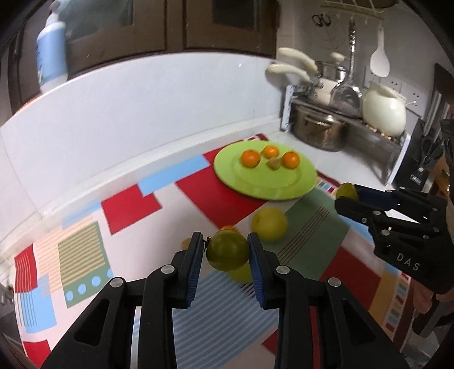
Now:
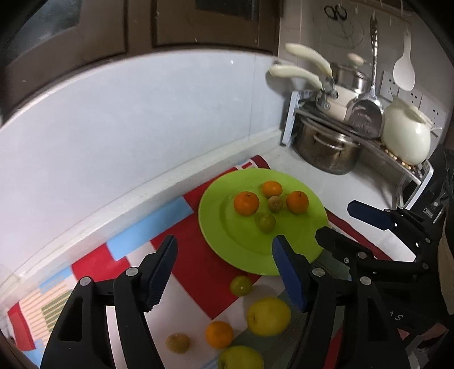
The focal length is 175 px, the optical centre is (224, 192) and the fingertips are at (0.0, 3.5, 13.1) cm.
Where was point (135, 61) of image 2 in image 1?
[171, 56]
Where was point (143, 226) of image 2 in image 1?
[170, 172]
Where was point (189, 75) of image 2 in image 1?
[210, 70]
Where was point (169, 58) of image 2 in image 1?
[195, 56]
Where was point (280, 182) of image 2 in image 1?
[277, 147]
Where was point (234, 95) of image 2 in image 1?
[241, 87]
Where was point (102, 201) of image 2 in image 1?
[139, 150]
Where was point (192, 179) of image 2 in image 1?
[209, 143]
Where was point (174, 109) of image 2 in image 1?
[199, 92]
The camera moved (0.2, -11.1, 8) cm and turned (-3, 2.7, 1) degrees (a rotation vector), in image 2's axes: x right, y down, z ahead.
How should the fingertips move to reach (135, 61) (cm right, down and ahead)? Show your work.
In image 1: (171, 56)
Lens distortion: too large to triangulate
Estimated depth: about 14.3 cm
Right of the camera: about -10.6 cm
Down from the camera: about -15.6 cm
Offset = (right, down, depth) - fingertips = (-10.6, -15.6, 14.3) - (0.0, 3.5, 13.1) = (-10.6, -19.1, 1.2) cm
Would closing now pinch that exact spot? no
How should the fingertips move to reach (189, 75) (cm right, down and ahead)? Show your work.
In image 1: (210, 70)
Lens distortion: too large to triangulate
Estimated depth: about 20.5 cm
Right of the camera: about -5.1 cm
Down from the camera: about -16.7 cm
Offset = (right, down, depth) - fingertips = (-5.1, -16.7, 20.5) - (0.0, 3.5, 13.1) = (-5.1, -20.2, 7.4) cm
Would closing now pinch that exact spot? no
